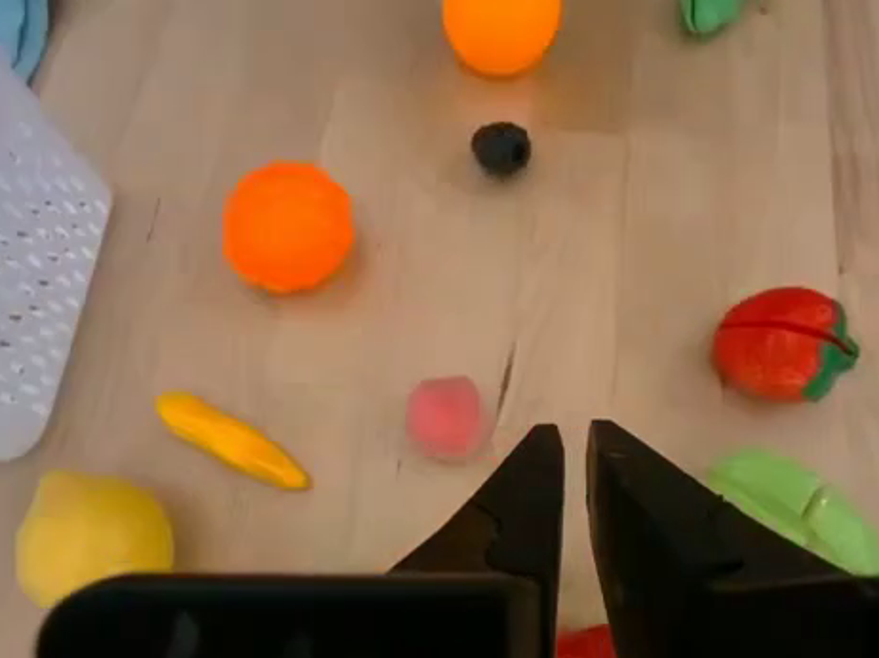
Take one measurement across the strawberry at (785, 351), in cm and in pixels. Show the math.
Physical size ≈ 4.2 cm
Edge pixels: (785, 288), (785, 402)
Apparent size = 402 - 288 = 114 px
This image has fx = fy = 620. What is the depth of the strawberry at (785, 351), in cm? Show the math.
Depth = focal length · physical size / apparent size = 620 · 4.2 / 114 = 22.8 cm
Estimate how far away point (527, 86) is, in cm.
29.6
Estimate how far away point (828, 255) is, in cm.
27.0
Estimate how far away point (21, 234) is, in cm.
21.0
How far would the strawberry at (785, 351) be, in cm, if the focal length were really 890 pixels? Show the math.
Depth = focal length · physical size / apparent size = 890 · 4.2 / 114 = 32.8 cm
